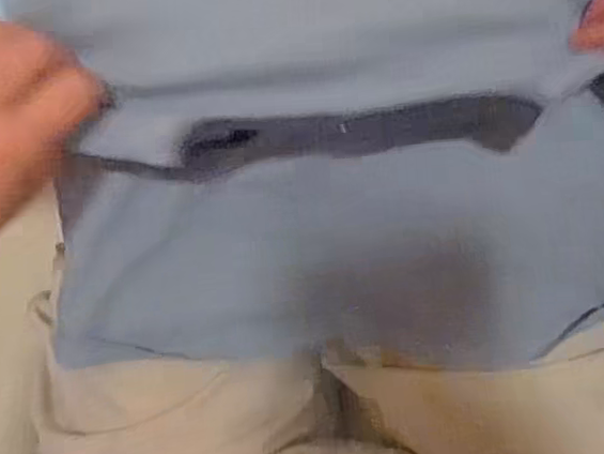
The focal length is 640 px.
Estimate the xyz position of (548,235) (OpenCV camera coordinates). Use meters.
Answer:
(0.135, 0.003, 0.349)

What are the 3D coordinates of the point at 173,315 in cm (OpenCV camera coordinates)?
(-7.0, 4.6, 37.6)

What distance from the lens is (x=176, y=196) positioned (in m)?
0.362

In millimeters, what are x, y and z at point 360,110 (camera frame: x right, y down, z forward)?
(30, -59, 319)

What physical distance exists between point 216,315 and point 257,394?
52 millimetres

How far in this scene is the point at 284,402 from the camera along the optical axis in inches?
15.53

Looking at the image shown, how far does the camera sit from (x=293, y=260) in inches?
15.10

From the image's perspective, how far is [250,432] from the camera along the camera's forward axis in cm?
39.2

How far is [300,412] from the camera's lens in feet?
1.294

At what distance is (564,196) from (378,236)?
0.106 m

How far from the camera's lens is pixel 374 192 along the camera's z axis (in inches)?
14.62

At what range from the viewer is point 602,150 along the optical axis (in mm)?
327

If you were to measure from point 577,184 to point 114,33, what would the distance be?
24.7 cm

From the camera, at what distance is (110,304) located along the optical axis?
36.5cm

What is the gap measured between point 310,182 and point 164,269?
9.4 cm

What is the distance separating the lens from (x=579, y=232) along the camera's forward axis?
34.4 centimetres
